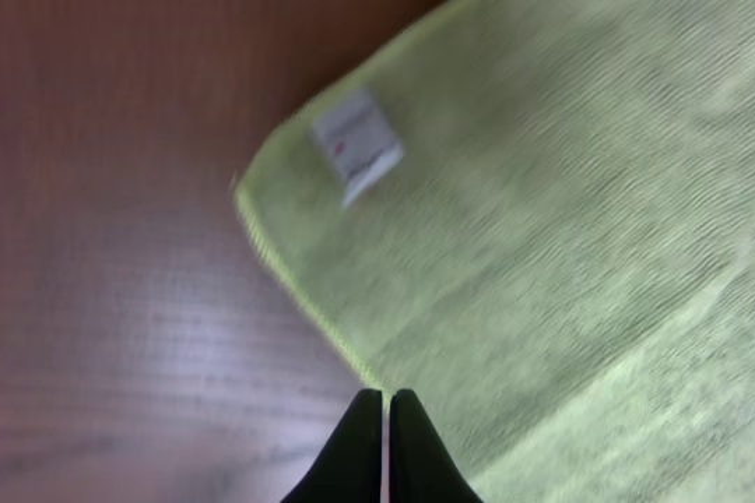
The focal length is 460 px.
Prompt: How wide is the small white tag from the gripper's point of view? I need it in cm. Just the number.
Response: 2.2

